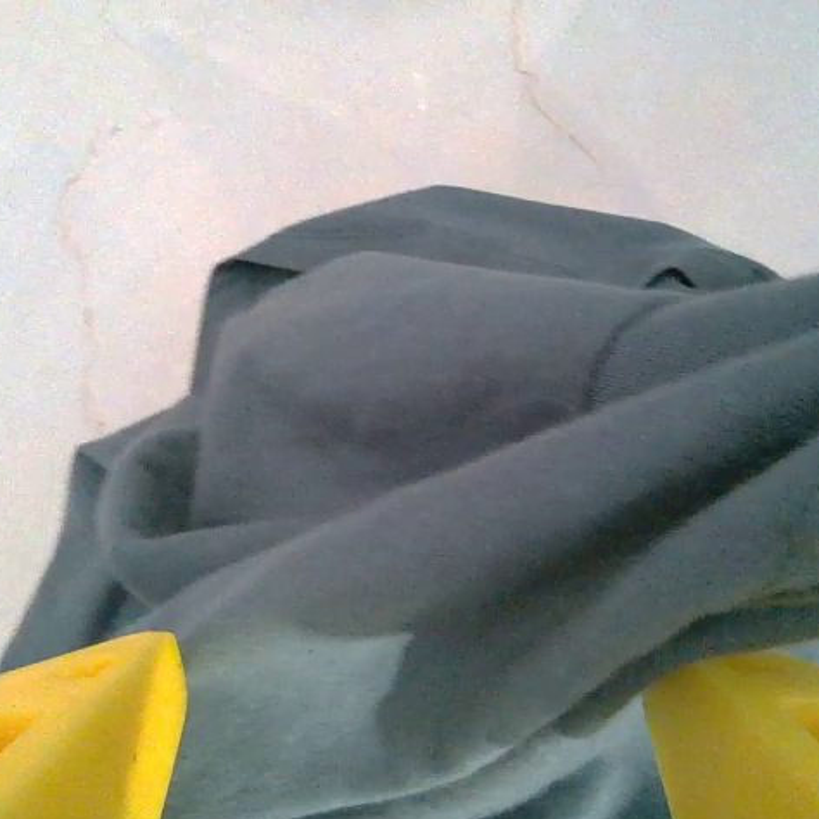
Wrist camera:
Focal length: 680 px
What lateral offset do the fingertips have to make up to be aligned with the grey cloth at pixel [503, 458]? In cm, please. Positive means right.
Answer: +1.2
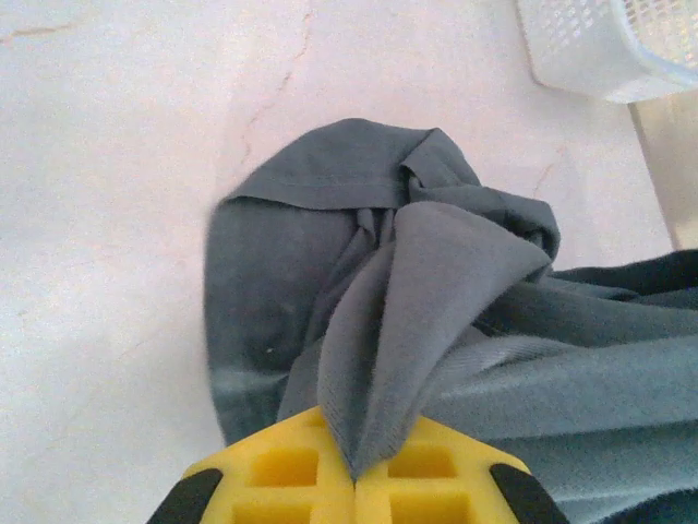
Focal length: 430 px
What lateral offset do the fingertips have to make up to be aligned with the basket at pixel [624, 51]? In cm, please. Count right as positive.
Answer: +22.6
